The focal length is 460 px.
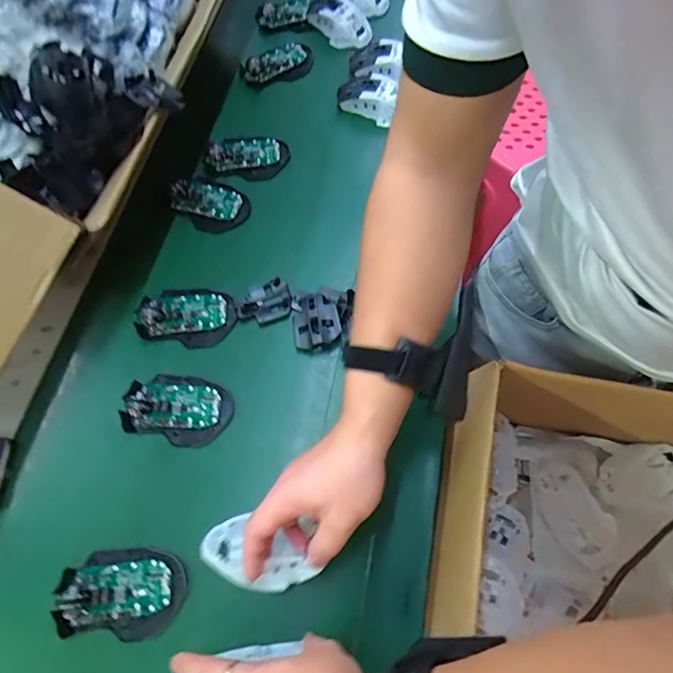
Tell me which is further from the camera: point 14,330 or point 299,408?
point 299,408

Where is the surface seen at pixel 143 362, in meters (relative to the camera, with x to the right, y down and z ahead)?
(-0.216, 0.029, 0.515)

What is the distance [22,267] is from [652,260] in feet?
1.58

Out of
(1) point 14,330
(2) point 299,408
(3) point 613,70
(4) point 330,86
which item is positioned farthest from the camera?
(4) point 330,86

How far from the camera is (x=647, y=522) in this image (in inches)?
22.35

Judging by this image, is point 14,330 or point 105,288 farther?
point 105,288

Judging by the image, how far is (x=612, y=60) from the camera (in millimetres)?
220

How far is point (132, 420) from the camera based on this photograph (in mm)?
484

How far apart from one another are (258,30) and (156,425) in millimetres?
635

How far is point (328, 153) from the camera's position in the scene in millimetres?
649

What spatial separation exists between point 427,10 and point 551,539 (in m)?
0.56

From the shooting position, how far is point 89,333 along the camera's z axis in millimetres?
542

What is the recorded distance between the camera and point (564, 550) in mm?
550

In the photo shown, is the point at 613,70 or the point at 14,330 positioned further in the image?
the point at 14,330

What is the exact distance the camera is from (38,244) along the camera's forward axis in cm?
40.2

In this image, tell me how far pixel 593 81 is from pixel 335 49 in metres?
0.58

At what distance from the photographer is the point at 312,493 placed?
1.141ft

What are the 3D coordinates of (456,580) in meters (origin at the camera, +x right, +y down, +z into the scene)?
(0.103, 0.209, 0.394)

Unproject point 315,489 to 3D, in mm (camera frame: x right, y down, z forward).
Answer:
(-16, 116, 348)

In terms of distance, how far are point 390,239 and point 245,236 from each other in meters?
0.30

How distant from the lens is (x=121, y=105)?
50.1 cm

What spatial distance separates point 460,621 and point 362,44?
2.524 ft

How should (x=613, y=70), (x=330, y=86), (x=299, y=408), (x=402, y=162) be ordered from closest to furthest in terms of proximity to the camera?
(x=613, y=70) → (x=402, y=162) → (x=299, y=408) → (x=330, y=86)
